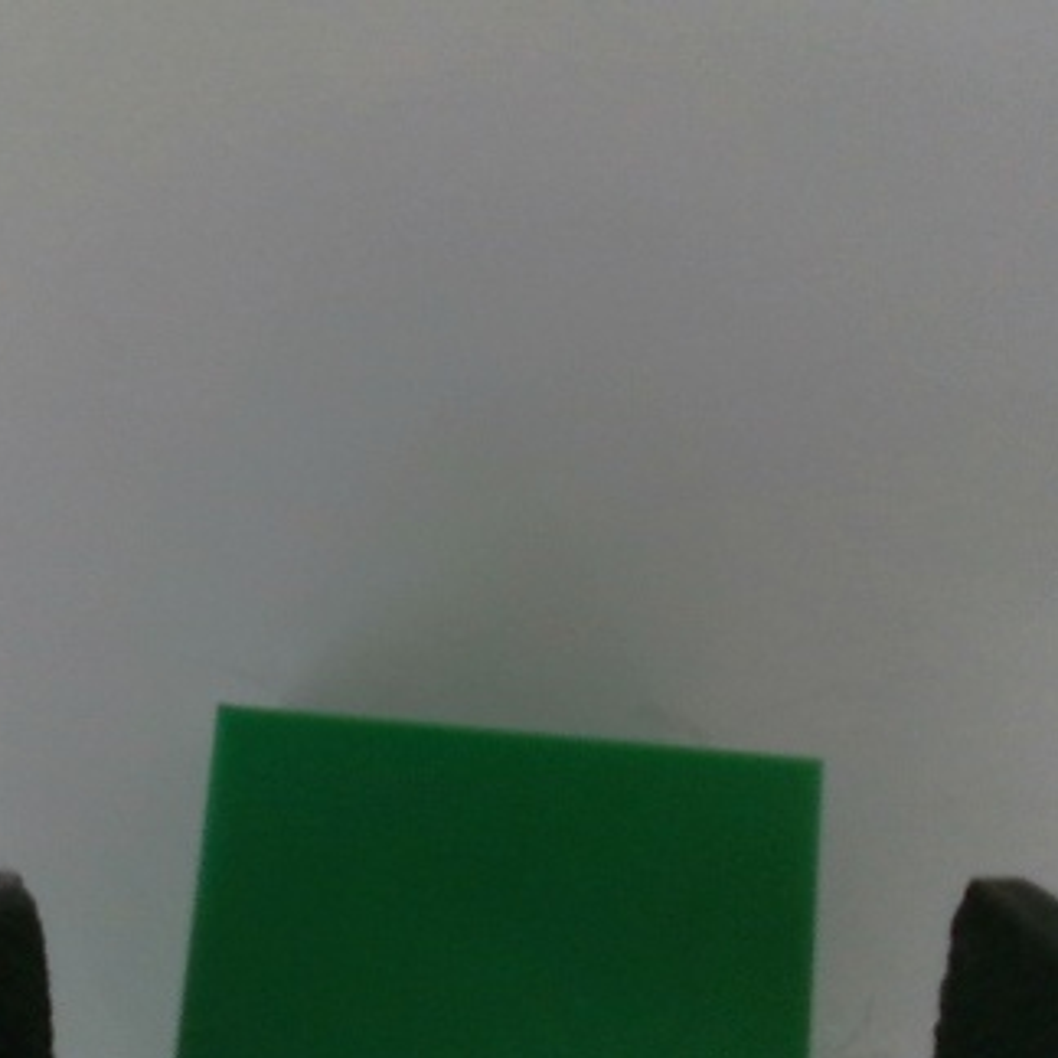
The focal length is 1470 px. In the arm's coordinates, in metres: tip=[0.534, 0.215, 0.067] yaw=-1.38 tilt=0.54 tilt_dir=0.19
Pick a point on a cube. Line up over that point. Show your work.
Cube: at (501, 948)
Going straight down, the gripper lands at: (499, 975)
Error right in the image ≈ 0.000 m
Error up in the image ≈ 0.002 m
Image right, in the arm's axes = (cos(yaw), sin(yaw)) = (cos(-1.38), sin(-1.38)) = (0.190, -0.982)
Image up, in the arm's axes = (-sin(yaw), cos(yaw)) = (0.982, 0.190)
Move = error right × image right + error up × image up = 0.000 × (0.190, -0.982) + 0.002 × (0.982, 0.190) = (0.002, 0.000) m
New position = tip + move = (0.534, 0.215) + (0.002, 0.000) = (0.536, 0.215) m
Distance to move = √(0.002² + 0.000²) = 0.002 m
Lined up before moving (within 0.02 m)? 0.002 < 0.02, so yes
